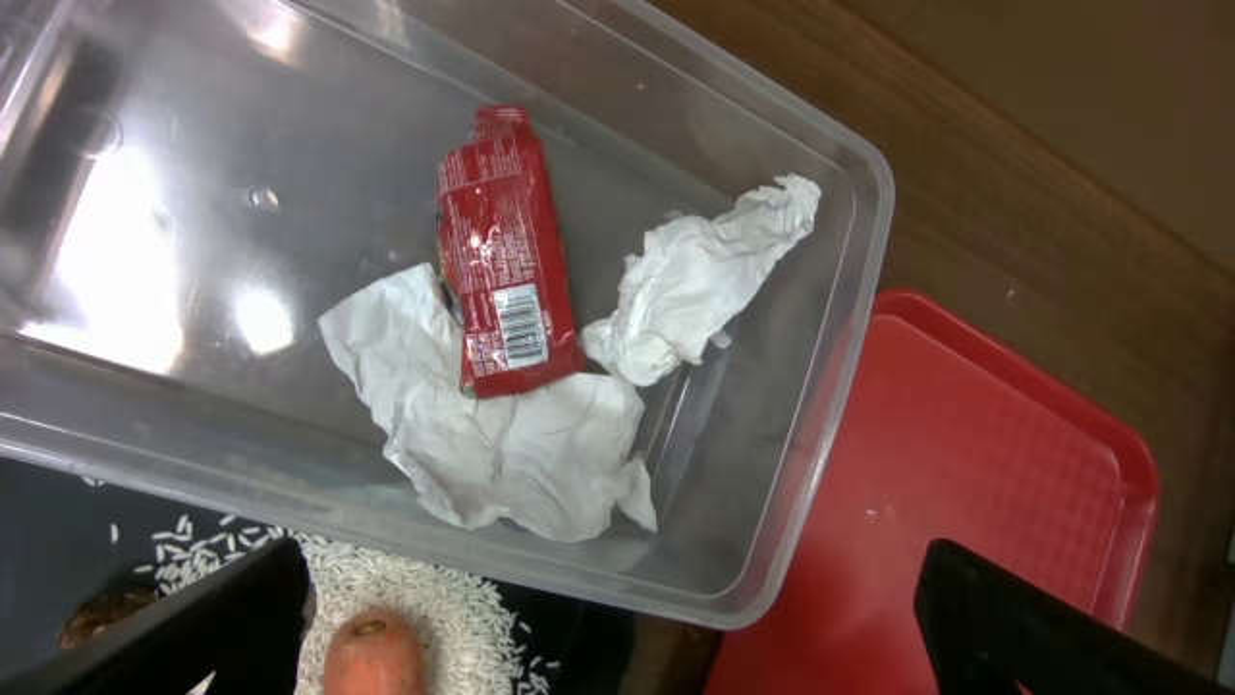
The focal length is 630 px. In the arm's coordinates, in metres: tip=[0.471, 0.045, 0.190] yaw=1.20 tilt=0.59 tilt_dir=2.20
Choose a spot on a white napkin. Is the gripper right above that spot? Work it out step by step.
White napkin: at (516, 456)
Where the gripper would land: (474, 447)
Offset right in the picture ≈ 0.018 m
Offset up in the picture ≈ -0.005 m
Picture right, in the arm's axes = (cos(yaw), sin(yaw)) = (cos(1.20), sin(1.20)) = (0.362, 0.932)
Picture up, in the arm's axes = (-sin(yaw), cos(yaw)) = (-0.932, 0.362)
Move = offset right × picture right + offset up × picture up = 0.018 × (0.362, 0.932) + (-0.005) × (-0.932, 0.362) = (0.011, 0.015) m
Goal = tip + move = (0.471, 0.045) + (0.011, 0.015) = (0.482, 0.060) m
Length of the move = √(0.011² + 0.015²) = 0.019 m
Lined up (within 0.02 m)? 0.019 < 0.02, so yes
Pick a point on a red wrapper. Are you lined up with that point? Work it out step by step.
Red wrapper: at (498, 244)
Where the gripper would land: (474, 447)
Offset right in the picture ≈ 0.007 m
Offset up in the picture ≈ 0.081 m
Picture right, in the arm's axes = (cos(yaw), sin(yaw)) = (cos(1.20), sin(1.20)) = (0.362, 0.932)
Picture up, in the arm's axes = (-sin(yaw), cos(yaw)) = (-0.932, 0.362)
Move = offset right × picture right + offset up × picture up = 0.007 × (0.362, 0.932) + 0.081 × (-0.932, 0.362) = (-0.073, 0.036) m
Goal = tip + move = (0.471, 0.045) + (-0.073, 0.036) = (0.398, 0.081) m
Length of the move = √((-0.073)² + 0.036²) = 0.081 m
Lined up (within 0.02 m)? 0.081 ≥ 0.02, so no
